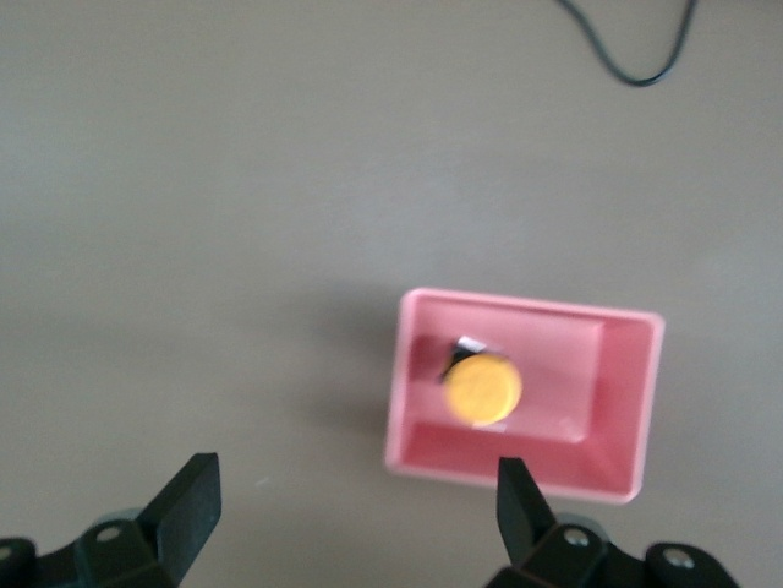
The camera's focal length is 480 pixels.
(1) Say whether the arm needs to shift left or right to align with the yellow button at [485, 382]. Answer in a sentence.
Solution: The yellow button at [485, 382] is positioned to the gripper's right.
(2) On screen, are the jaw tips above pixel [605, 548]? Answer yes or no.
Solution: Yes.
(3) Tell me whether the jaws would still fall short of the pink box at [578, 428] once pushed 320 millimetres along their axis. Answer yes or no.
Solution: no
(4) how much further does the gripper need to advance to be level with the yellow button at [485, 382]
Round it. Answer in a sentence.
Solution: The axial distance from the jaws to the yellow button at [485, 382] is 10 centimetres.
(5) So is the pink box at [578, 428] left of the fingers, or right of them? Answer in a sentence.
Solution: To grasp the pink box at [578, 428], the jaws have to slide right.
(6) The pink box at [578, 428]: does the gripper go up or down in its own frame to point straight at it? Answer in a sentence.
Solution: To aim directly at the pink box at [578, 428], the end effector must shift, in its own frame, down.
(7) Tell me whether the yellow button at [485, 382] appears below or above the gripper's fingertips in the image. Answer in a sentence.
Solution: In the image, the yellow button at [485, 382] is above the gripper's fingertips.
